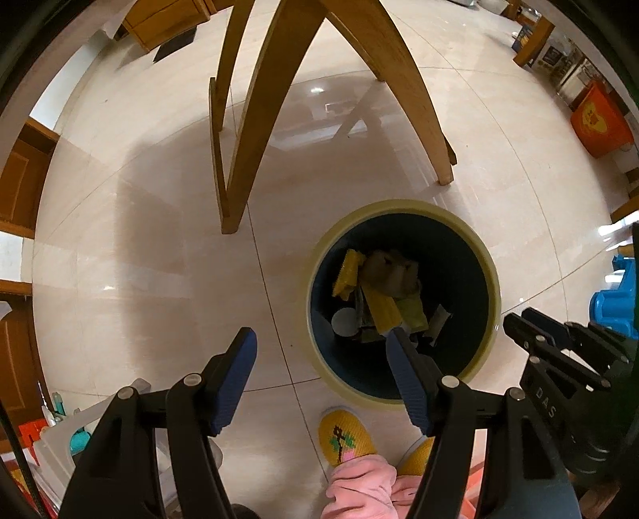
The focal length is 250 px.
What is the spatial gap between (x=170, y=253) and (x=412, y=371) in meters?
0.616

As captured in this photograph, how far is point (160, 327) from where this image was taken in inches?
20.49

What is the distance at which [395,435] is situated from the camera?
43.8 cm

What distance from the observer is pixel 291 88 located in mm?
564

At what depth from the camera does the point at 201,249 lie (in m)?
0.531

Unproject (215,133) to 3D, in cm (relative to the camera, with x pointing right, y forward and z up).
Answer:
(-20.5, 40.2, 27.2)

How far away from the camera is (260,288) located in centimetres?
50.9

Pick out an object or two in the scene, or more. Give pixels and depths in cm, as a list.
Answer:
- brown paper bag (391, 272): 34.7 cm
- toothpaste box (381, 308): 35.1 cm
- round waste bin (487, 276): 23.6 cm

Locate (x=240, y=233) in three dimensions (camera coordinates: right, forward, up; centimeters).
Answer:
(-17.3, 52.4, 8.2)

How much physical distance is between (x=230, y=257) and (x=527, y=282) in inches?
28.24

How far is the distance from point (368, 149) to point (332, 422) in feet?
1.981

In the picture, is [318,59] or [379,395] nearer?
[379,395]

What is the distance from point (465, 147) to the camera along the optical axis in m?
0.498

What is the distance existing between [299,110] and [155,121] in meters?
0.546

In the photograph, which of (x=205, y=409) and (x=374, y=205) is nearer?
(x=205, y=409)

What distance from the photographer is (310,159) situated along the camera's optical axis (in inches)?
20.79

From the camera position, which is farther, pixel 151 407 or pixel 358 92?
pixel 358 92

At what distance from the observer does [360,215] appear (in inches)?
9.74
